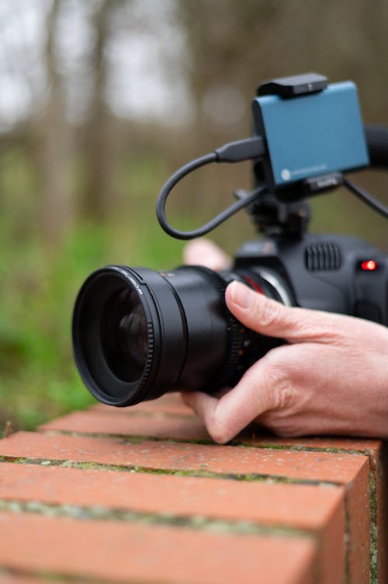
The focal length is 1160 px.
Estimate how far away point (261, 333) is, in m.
0.694
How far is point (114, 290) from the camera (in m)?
0.713
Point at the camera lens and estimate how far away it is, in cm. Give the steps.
Pixel: (161, 332)
Edges: (73, 338), (275, 342)
Span in the image = sqrt((275 - 73)^2 + (342 - 338)^2) = 202 px
Physical span: about 11.9 cm
Depth = focal length * physical span / span in the image = 1160 * 11.9 / 202 = 68.3 cm
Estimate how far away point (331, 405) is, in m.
0.685
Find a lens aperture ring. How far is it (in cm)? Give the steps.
Pixel: (230, 335)
Edges: (216, 272), (230, 385)
Span in the image = sqrt((230 - 216)^2 + (385 - 272)^2) = 114 px
Physical span: about 6.8 cm
Depth = focal length * physical span / span in the image = 1160 * 6.8 / 114 = 69.2 cm
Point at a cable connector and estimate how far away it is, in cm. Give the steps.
Pixel: (241, 150)
Edges: (216, 155), (265, 144)
Span in the image = sqrt((265 - 216)^2 + (155 - 144)^2) = 50 px
Physical span: about 3.0 cm
Depth = focal length * physical span / span in the image = 1160 * 3.0 / 50 = 69.6 cm
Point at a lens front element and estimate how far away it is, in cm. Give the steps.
Pixel: (125, 335)
Edges: (122, 288), (127, 380)
Span in the image = sqrt((127 - 122)^2 + (380 - 288)^2) = 92 px
Physical span: about 5.7 cm
Depth = focal length * physical span / span in the image = 1160 * 5.7 / 92 = 71.9 cm
